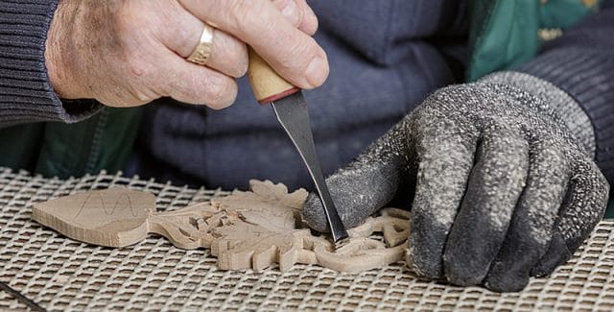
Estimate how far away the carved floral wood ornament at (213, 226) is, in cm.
83.2
